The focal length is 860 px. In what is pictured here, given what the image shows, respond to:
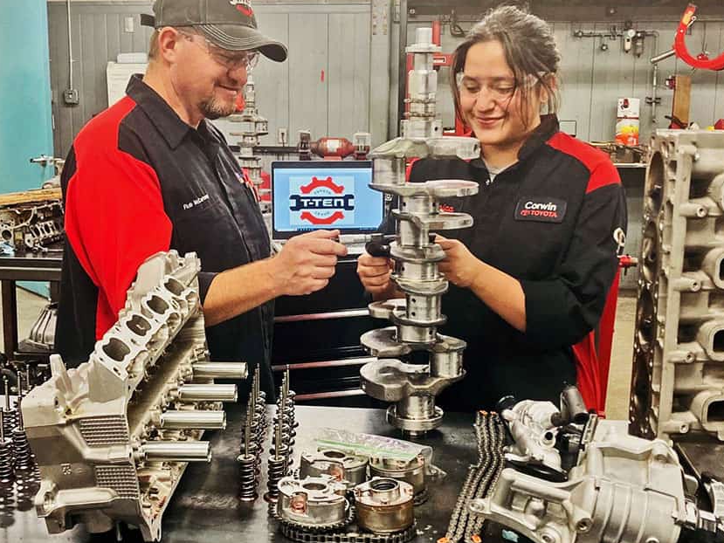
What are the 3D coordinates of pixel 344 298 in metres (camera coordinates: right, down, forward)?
(-0.07, 0.10, 3.35)

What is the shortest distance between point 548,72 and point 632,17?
4897mm

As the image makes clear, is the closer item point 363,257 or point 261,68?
point 363,257

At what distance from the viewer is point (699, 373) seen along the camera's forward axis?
1627 mm

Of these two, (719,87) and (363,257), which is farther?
(719,87)

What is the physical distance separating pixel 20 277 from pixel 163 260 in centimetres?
225

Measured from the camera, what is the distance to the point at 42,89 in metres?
5.77

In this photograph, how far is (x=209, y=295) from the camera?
1688mm

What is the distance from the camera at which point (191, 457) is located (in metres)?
1.16

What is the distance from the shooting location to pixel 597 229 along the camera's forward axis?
6.13 feet

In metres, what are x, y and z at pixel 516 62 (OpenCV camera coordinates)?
(0.33, -0.45, 1.88)

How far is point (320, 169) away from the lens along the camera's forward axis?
3916 millimetres

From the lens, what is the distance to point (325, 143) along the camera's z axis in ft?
15.2

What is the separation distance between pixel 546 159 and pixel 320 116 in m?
4.81

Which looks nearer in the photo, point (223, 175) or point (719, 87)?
point (223, 175)

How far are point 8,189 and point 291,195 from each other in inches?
122

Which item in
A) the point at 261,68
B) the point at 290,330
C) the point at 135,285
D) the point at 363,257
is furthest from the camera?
the point at 261,68

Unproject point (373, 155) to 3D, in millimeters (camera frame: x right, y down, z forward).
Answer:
(20, -213, 1585)

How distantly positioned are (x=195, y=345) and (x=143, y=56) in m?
5.44

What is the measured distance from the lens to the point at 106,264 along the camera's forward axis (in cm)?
169

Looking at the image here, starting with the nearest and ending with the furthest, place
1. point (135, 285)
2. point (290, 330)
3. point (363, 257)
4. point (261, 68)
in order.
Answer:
point (135, 285)
point (363, 257)
point (290, 330)
point (261, 68)

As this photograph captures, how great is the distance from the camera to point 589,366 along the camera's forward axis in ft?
6.53

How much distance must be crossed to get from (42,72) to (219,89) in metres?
4.33
